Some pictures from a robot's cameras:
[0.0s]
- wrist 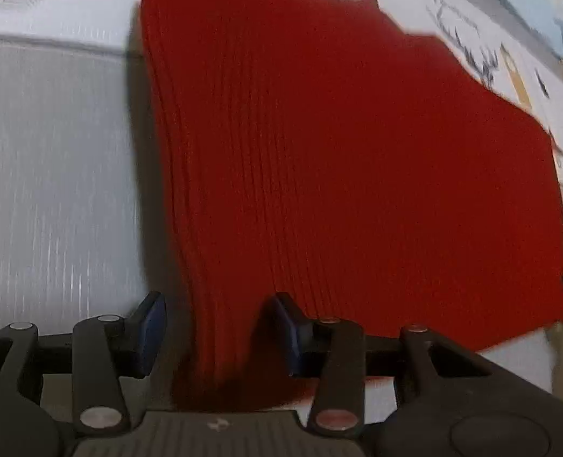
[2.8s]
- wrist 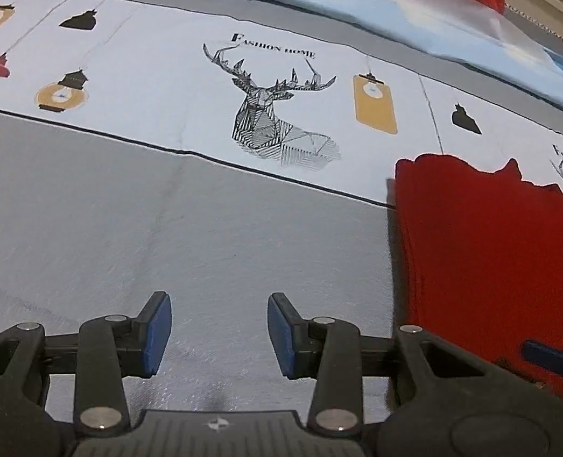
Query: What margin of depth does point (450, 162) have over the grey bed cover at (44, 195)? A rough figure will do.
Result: 0.13 metres
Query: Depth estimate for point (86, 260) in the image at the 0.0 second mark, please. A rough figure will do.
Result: 0.18 metres
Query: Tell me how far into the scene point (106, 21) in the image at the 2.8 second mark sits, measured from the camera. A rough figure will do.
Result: 0.49 metres
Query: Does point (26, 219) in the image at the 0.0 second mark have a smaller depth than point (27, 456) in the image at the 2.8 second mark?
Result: no
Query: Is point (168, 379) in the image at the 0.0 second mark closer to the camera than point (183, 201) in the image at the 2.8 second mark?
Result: yes
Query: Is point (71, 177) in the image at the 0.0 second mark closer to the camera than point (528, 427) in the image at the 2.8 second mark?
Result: no
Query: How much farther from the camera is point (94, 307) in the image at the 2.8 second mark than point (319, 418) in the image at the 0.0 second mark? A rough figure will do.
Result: 0.21 metres
